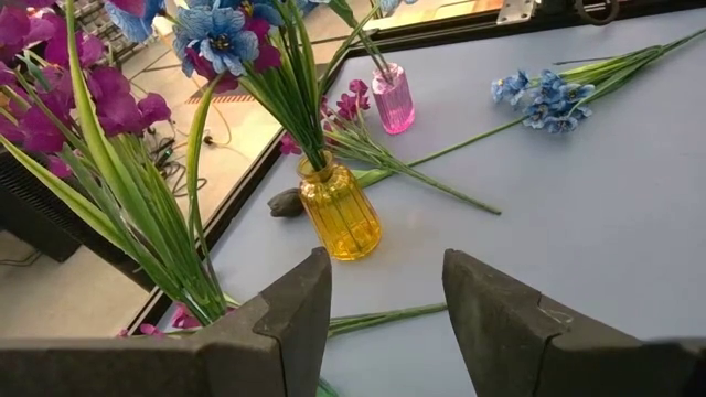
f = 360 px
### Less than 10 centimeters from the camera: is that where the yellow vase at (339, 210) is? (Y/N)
N

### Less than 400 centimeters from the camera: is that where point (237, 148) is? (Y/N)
Y

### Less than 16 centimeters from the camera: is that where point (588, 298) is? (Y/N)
N

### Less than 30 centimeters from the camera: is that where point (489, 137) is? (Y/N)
N

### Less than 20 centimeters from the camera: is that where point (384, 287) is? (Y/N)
N

